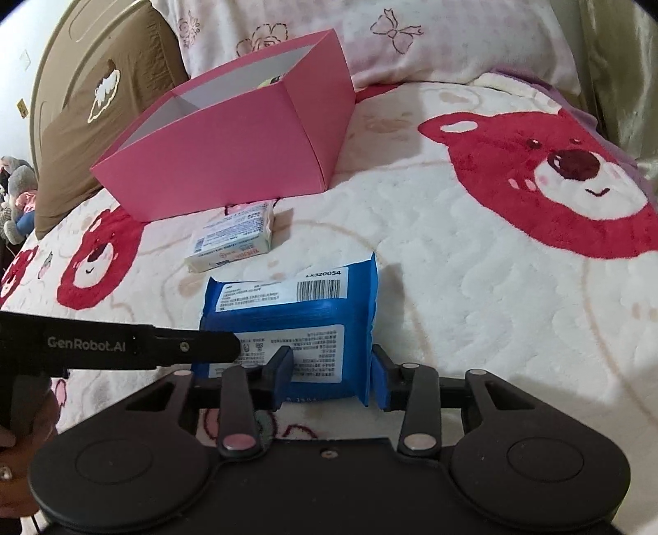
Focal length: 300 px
Q: The spot at (141,450) closer than the spot at (405,185)?
A: yes
Q: distance camera the spot at (308,389)
Answer in centimeters. A rough figure will do. Just the number.
A: 13
Q: Tell me the distance between the camera and the spot at (279,287). Answer in centimeters. A rough figure will do. Just the number.
A: 18
Q: How far off is the spot at (285,180) from whoever took this picture (centimeters)? A rough figure will do. Just the number.
A: 26
Q: How far is the spot at (579,322) from where the picture was taken (centimeters)? A rough figure will do. Just the number.
A: 12
